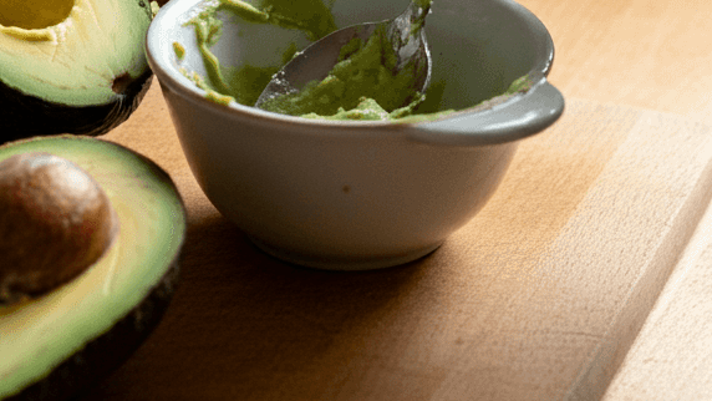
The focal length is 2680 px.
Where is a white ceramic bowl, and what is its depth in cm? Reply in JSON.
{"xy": [356, 157], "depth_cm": 72.2}
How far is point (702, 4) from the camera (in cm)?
94.0
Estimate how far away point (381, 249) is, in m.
0.748
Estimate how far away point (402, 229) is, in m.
0.740
